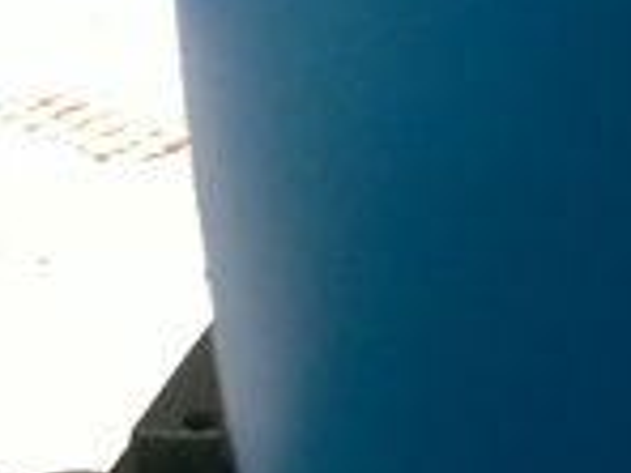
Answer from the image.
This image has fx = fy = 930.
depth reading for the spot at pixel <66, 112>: 0.29m.
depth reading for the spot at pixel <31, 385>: 0.17m.
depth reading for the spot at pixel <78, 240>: 0.22m.
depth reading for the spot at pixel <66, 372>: 0.18m.
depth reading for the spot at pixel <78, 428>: 0.16m.
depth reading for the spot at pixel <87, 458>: 0.16m.
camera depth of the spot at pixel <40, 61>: 0.32m.
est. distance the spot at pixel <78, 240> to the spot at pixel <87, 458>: 0.07m.
